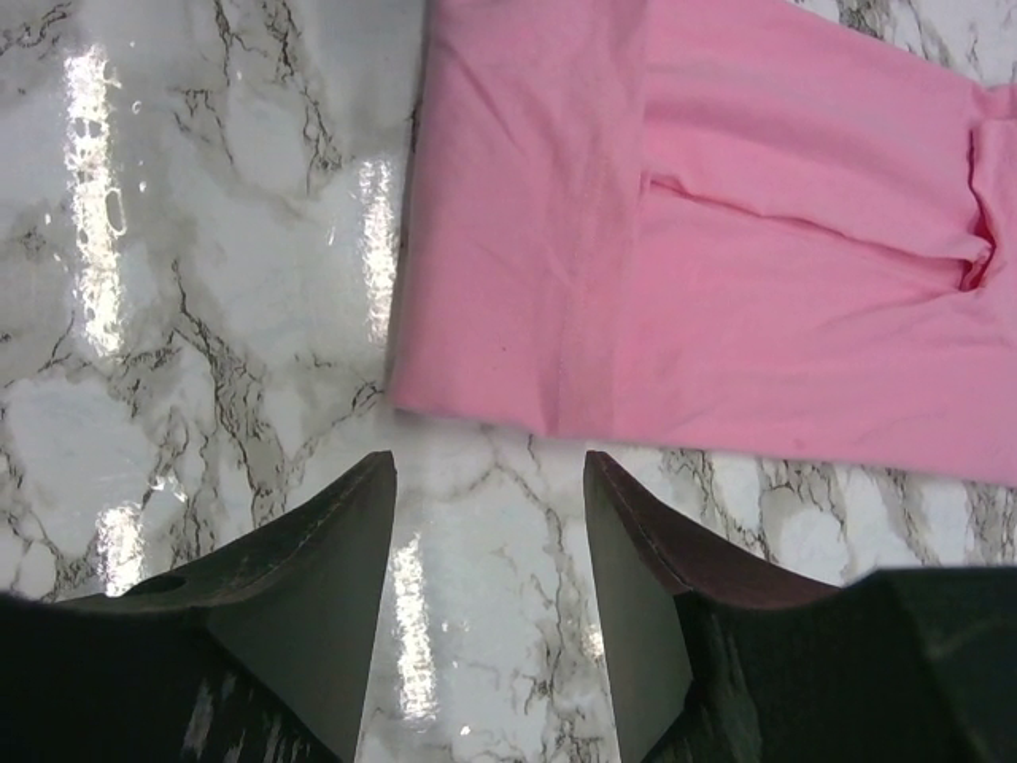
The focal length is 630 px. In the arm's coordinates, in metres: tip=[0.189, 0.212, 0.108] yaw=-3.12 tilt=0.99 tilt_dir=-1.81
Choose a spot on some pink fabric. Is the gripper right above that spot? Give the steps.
Pink fabric: at (711, 223)
Going straight down, the gripper lands at: (407, 454)
Gap right in the image ≈ 0.135 m
Gap up in the image ≈ 0.101 m
Image right, in the arm's axes = (cos(yaw), sin(yaw)) = (cos(-3.12), sin(-3.12)) = (-1.000, -0.022)
Image up, in the arm's axes = (-sin(yaw), cos(yaw)) = (0.022, -1.000)
Move = gap right × image right + gap up × image up = 0.135 × (-1.000, -0.022) + 0.101 × (0.022, -1.000) = (-0.133, -0.104) m
New position = tip + move = (0.189, 0.212) + (-0.133, -0.104) = (0.056, 0.108) m
Length of the move = √((-0.133)² + (-0.104)²) = 0.169 m
Lined up (within 0.02 m)? 0.169 ≥ 0.02, so no
